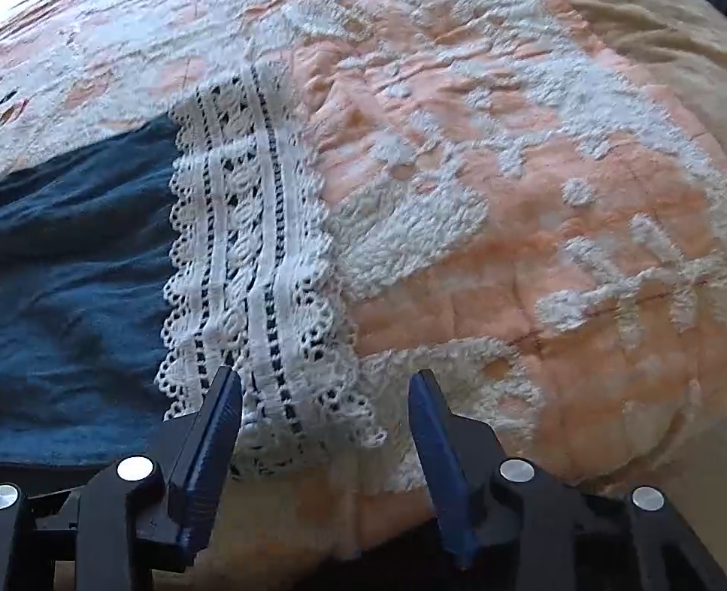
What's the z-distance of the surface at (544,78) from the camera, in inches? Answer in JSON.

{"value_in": 9.2}

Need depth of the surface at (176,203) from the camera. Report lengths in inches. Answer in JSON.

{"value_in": 7.7}

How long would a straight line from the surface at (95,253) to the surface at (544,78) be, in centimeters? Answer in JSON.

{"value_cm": 26.1}

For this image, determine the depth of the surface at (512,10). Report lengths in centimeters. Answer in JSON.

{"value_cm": 28.0}

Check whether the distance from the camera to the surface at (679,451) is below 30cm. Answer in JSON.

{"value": true}

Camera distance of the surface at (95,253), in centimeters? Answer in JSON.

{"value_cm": 19.1}

